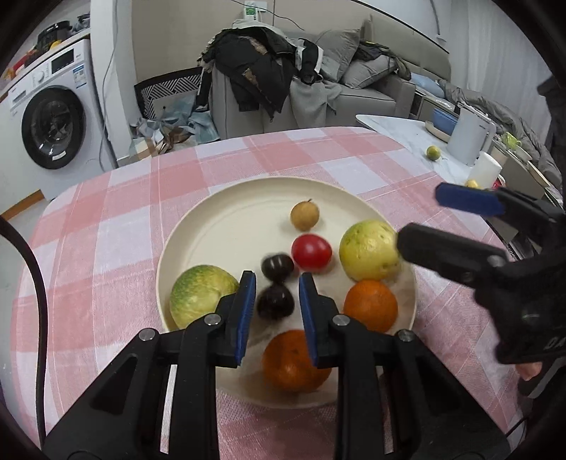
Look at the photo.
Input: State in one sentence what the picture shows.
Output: A black gripper is positioned over a dish of colourful fruit-like items on a table in a lived-in room.
Input: From this vantage point, how far off is the surface at (216, 62)?
Output: 71.3 centimetres
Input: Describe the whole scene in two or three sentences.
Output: A round, pale dish holding several fruit-like items in green, yellow, orange, red, brown and black sits on a table covered with a cloth. Black gripper parts reach in from the bottom and right edges. Behind the table are a washing machine, a grey sofa piled with clothes and cushions, and a side table with a jug and a mug.
Input: What distance separates the surface at (394, 169) from the grey sofa @ (357, 96)?
Output: 101.6 centimetres
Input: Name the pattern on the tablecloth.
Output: Pink and white checks
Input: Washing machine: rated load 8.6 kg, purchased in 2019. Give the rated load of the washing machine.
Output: 8.6 kg
